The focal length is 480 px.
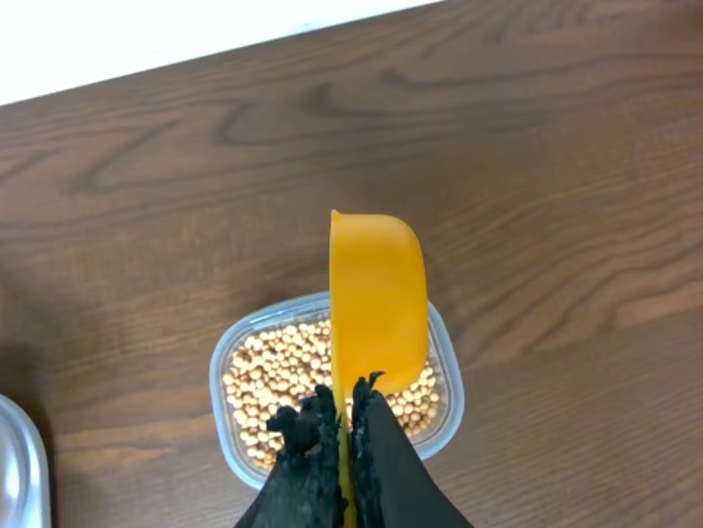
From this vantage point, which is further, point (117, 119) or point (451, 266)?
point (117, 119)

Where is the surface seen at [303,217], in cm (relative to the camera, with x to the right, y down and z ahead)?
(-4.2, -4.1, 41.9)

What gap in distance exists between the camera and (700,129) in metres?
0.464

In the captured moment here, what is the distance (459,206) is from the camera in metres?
0.430

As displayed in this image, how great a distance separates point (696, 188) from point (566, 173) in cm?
11.9

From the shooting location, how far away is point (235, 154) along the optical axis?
434 millimetres

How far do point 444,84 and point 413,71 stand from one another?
3.3 centimetres

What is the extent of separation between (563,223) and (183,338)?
0.342 metres

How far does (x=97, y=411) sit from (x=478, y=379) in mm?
304

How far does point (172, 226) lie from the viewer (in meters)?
0.412

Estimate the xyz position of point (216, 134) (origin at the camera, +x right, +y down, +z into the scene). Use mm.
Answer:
(-127, -121, 439)

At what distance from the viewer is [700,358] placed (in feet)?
1.301

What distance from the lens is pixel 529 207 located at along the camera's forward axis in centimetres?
43.2

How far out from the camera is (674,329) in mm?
403

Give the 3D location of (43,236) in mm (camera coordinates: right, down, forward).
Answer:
(-272, -24, 405)

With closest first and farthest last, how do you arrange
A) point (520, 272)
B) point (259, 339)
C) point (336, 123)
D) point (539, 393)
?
point (259, 339) → point (539, 393) → point (520, 272) → point (336, 123)

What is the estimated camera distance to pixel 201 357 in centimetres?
38.1

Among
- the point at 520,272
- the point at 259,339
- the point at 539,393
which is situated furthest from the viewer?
the point at 520,272

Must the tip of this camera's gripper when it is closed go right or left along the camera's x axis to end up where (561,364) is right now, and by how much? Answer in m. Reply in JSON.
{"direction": "right", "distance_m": 0.174}

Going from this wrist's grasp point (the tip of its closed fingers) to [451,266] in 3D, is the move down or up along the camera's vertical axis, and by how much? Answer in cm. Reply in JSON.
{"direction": "up", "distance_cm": 3.2}

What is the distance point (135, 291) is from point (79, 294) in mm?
48

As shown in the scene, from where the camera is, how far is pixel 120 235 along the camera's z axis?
0.408 meters

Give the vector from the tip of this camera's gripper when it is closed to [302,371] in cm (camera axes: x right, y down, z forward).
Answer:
(-3.0, 4.0, 23.5)

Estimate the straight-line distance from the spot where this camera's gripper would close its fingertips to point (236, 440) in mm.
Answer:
233

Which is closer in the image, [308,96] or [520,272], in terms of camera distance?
[520,272]

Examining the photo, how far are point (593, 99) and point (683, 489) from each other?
13.62 inches

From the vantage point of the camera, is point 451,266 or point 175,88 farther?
point 175,88
